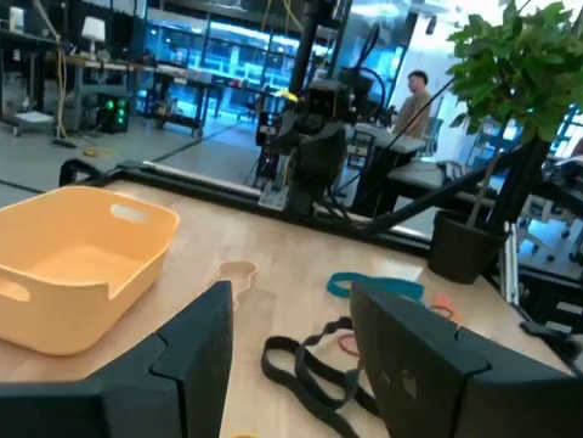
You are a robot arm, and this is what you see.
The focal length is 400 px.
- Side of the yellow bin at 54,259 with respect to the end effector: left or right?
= left
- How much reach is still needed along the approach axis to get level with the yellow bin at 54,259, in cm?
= 30.1
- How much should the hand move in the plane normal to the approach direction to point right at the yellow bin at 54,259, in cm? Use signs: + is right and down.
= (-23.5, 13.3)
